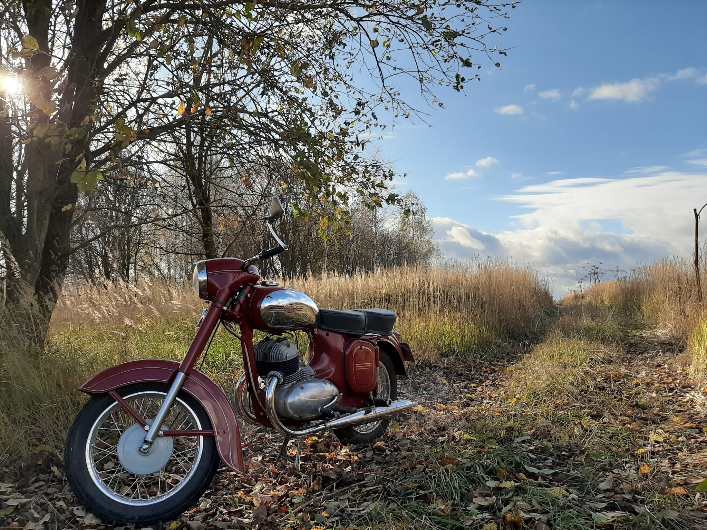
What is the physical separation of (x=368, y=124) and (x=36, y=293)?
4167mm

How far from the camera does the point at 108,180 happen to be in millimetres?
5547

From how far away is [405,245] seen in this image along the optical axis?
23219 mm

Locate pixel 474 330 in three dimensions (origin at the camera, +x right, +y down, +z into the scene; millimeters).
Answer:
(1886, 1014, 7621)

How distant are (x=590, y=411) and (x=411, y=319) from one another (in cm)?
370

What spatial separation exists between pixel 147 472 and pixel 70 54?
3767 mm

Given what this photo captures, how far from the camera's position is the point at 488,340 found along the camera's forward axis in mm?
7625

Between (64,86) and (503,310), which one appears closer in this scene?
(64,86)

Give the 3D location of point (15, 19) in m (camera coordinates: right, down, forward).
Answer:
(-3.02, -2.19, 4.36)

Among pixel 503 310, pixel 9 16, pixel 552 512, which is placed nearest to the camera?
pixel 552 512

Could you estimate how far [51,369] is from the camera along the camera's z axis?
3998 mm

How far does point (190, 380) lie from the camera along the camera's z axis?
2648mm

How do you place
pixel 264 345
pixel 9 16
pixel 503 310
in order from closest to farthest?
pixel 264 345 → pixel 9 16 → pixel 503 310

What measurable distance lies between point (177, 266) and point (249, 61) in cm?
1573

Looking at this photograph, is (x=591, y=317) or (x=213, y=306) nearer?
(x=213, y=306)

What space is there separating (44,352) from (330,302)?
4.40m

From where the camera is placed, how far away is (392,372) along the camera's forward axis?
3844 millimetres

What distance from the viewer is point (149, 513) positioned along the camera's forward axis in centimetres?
248

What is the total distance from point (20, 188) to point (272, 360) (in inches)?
157

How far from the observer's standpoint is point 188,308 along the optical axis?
6.77 metres

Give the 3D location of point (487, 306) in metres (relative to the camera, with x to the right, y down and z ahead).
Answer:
(2.31, 0.72, 8.45)

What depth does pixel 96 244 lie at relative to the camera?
1675 centimetres

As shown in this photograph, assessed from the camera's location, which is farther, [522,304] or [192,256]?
[192,256]
